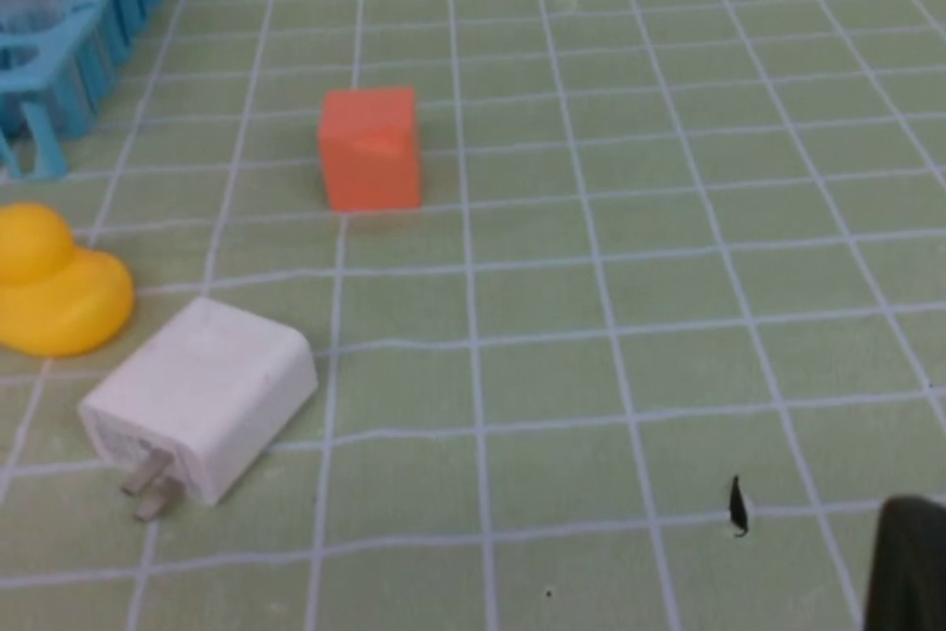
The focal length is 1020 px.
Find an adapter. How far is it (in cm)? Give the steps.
Position in the image: (197, 401)
Edges: (127, 471), (286, 326)
Span in the image = sqrt((286 - 127)^2 + (471 - 326)^2) = 215 px
Actual span: about 6.5 cm
Distance from the camera = focal length * actual span / span in the image = 1020 * 6.5 / 215 = 30.8 cm
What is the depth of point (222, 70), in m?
0.51
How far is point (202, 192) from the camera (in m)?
0.43
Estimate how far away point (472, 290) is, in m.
0.39
